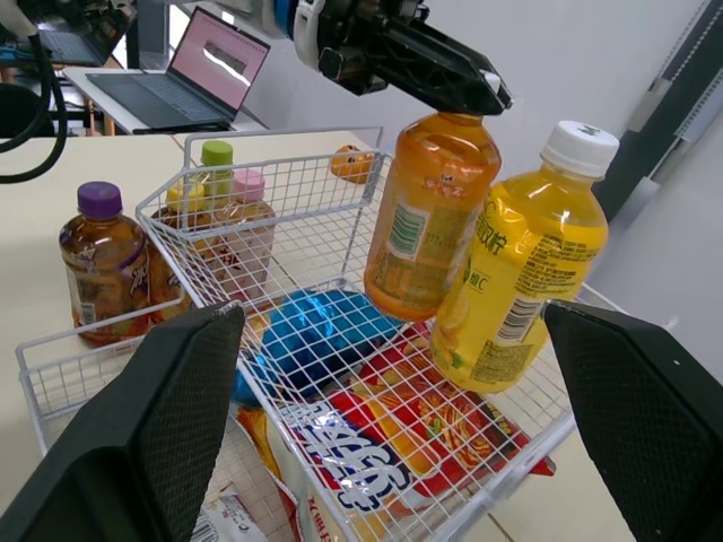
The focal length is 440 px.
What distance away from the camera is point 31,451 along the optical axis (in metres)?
0.306

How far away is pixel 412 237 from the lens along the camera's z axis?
10.06 inches

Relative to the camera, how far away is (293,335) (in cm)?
33.3

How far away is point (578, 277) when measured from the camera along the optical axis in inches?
8.20

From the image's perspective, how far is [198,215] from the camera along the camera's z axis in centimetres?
33.9

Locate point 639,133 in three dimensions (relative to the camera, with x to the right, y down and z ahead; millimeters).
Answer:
(418, -212, 663)

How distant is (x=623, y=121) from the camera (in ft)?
2.242

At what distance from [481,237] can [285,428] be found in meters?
0.131

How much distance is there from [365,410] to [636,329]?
0.815 ft

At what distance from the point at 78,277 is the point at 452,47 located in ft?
1.017

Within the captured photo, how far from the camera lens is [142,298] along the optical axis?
0.378 metres

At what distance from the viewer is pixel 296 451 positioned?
183 mm

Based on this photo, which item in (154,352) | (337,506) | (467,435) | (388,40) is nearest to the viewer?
(154,352)

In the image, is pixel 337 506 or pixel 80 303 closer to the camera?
pixel 337 506

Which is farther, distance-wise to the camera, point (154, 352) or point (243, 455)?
point (243, 455)

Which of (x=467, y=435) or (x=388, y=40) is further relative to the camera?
(x=467, y=435)

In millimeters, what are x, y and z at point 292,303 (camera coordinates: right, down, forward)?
(-56, 23, 343)

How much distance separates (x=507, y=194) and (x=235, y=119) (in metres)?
1.045

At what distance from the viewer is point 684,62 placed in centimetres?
60.4

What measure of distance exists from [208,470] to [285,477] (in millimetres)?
241

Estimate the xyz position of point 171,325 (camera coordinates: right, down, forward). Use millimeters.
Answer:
(-34, 9, 77)

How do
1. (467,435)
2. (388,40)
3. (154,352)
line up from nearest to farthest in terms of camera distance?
1. (154,352)
2. (388,40)
3. (467,435)
